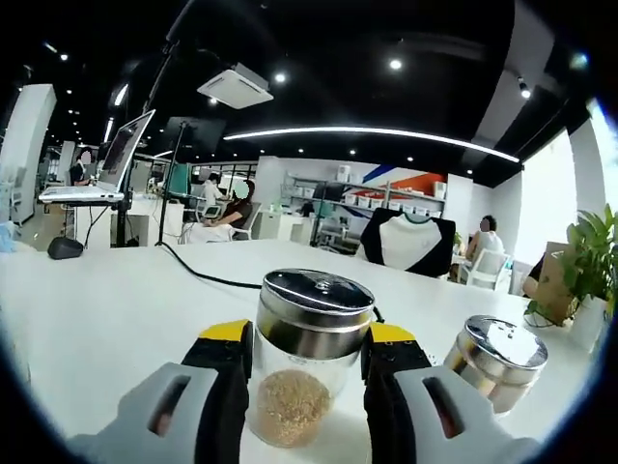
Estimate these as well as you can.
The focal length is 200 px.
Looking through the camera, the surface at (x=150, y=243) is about 1.45 meters away.
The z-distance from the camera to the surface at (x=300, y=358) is 0.07 meters.
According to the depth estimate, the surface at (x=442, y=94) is 1.91 meters from the camera.
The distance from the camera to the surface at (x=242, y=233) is 2.10 meters.
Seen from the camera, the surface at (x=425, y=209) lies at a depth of 4.04 meters.
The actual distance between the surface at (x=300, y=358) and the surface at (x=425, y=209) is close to 4.82 meters.
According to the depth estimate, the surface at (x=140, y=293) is 0.22 meters from the camera.
